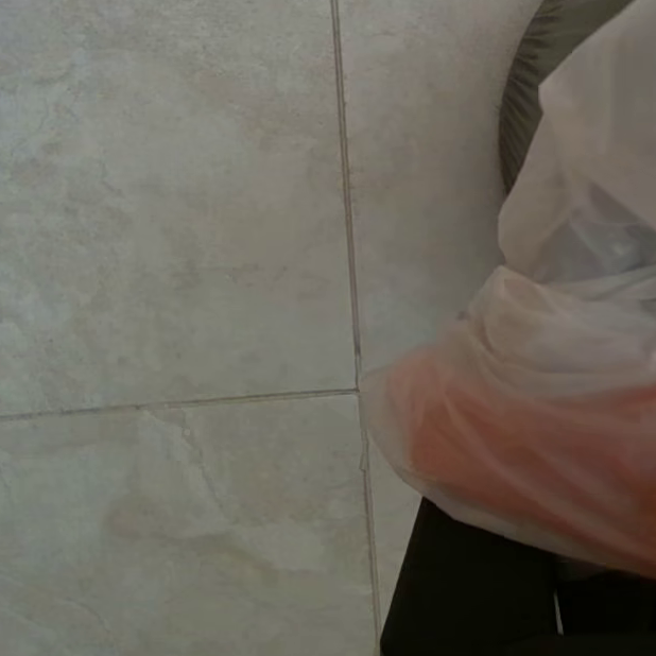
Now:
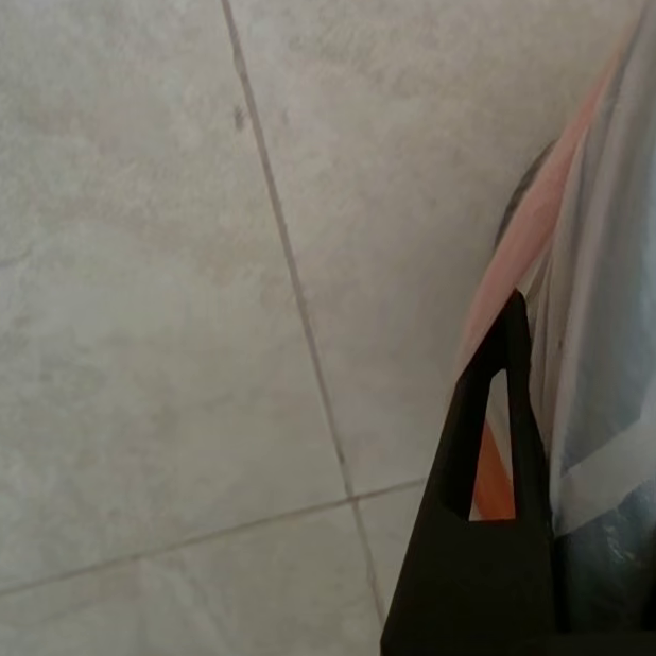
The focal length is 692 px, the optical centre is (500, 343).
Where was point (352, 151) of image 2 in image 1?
[427, 38]
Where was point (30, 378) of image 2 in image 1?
[54, 209]
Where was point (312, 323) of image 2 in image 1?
[354, 210]
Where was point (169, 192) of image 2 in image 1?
[228, 41]
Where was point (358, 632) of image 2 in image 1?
[342, 513]
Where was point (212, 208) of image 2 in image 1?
[271, 68]
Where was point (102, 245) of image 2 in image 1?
[148, 83]
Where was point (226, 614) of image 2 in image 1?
[219, 476]
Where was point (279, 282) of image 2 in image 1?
[328, 162]
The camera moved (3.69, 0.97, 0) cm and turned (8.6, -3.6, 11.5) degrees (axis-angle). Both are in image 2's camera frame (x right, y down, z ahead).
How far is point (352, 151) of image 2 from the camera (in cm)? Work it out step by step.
In image 1: (427, 38)
Lens distortion: small
Corrected for the turn = (427, 38) rotated by (-8.6, 3.6, -11.5) degrees = (427, 171)
Shift in x = 427 - 352 = 75 px
Pixels from centre = 427 - 500 = -73 px
Depth = (focal length * move right - pixels from centre * move ahead) / shift = (692 * 3.69 - (-73) * 0) / 75 = (2553.48 - 0) / 75 = 2553.48 / 75 = 34.0 cm
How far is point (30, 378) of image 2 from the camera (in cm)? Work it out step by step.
In image 1: (54, 209)
Lens distortion: small
Corrected for the turn = (54, 209) rotated by (-8.6, 3.6, -11.5) degrees = (110, 400)
Shift in x = 110 - 30 = 80 px
Pixels from centre = 110 - 500 = -390 px
Depth = (focal length * move right - pixels from centre * move ahead) / shift = (692 * 3.69 - (-390) * 0) / 80 = (2553.48 - 0) / 80 = 2553.48 / 80 = 31.9 cm
